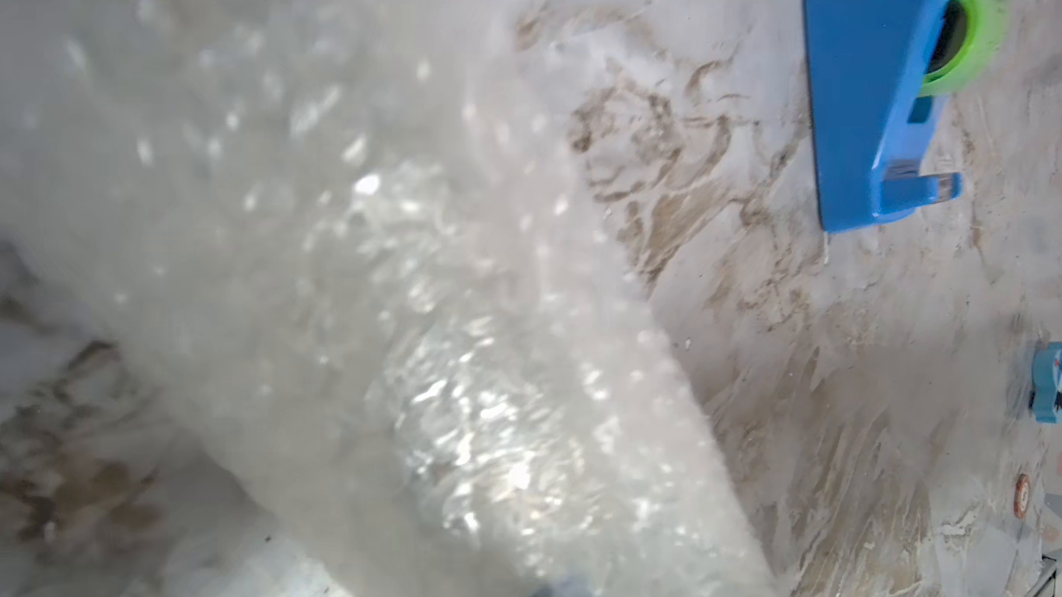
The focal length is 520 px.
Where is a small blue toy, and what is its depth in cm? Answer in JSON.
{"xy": [1056, 363], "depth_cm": 49.1}
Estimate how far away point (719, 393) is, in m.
0.22
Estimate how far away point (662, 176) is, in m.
0.19
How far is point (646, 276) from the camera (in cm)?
18.7
